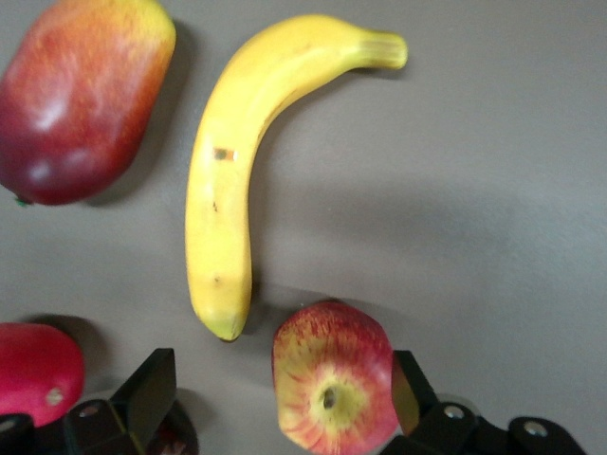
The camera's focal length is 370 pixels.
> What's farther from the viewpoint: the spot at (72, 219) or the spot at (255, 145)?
spot at (72, 219)
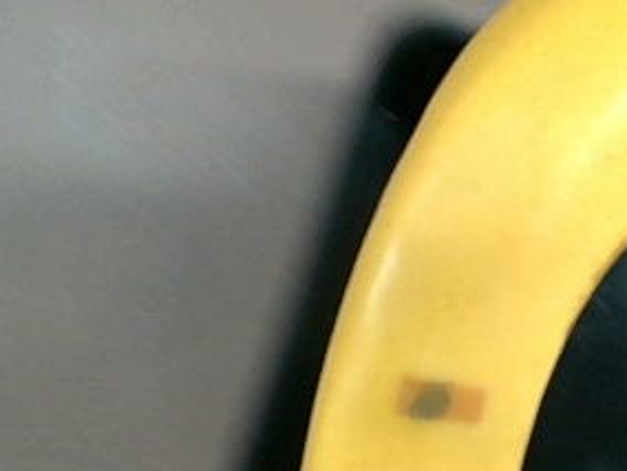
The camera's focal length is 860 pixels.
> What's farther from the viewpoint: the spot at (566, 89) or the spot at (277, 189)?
spot at (277, 189)
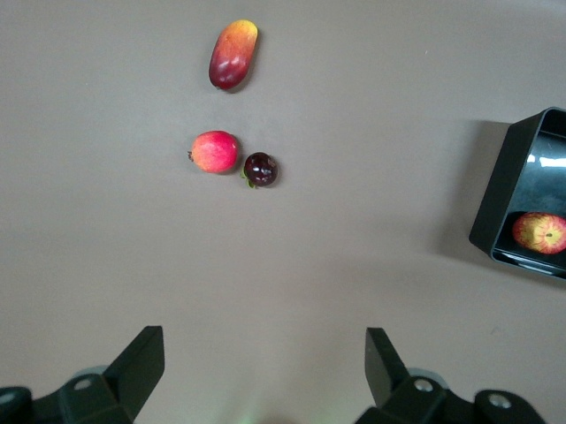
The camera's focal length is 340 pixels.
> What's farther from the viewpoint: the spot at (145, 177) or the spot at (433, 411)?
spot at (145, 177)
